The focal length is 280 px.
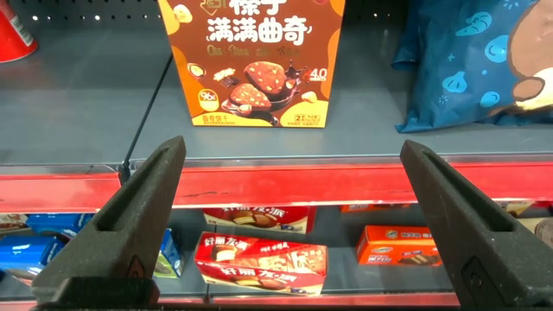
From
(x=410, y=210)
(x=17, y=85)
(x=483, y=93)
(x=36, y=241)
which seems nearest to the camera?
(x=483, y=93)

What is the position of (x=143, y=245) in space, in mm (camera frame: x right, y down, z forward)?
(-38, 26, 81)

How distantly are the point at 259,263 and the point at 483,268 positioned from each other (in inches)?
17.80

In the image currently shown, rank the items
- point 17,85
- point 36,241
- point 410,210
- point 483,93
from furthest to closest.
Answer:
point 410,210, point 36,241, point 17,85, point 483,93

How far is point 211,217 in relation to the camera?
24.97 inches

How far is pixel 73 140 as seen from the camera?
28.7 cm

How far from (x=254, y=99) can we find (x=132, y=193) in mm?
187

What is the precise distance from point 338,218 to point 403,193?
39.8 centimetres

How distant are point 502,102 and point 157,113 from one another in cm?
33.2

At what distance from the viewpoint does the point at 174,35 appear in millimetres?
217

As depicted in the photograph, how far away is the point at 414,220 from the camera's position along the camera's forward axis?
634mm

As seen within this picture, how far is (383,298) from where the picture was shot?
0.548 metres

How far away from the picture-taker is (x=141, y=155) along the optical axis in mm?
272

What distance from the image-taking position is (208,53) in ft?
0.749

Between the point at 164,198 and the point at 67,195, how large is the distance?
24.0 cm

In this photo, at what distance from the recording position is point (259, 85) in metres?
0.250

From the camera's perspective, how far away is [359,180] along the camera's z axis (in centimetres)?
26.0

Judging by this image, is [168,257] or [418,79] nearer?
[418,79]

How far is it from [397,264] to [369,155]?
0.421m

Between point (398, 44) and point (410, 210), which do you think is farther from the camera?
point (410, 210)

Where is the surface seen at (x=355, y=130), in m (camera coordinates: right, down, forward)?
(0.081, -0.024, 0.286)

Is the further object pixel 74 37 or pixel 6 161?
pixel 74 37

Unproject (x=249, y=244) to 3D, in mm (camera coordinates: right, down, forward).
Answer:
(-48, 162, 507)
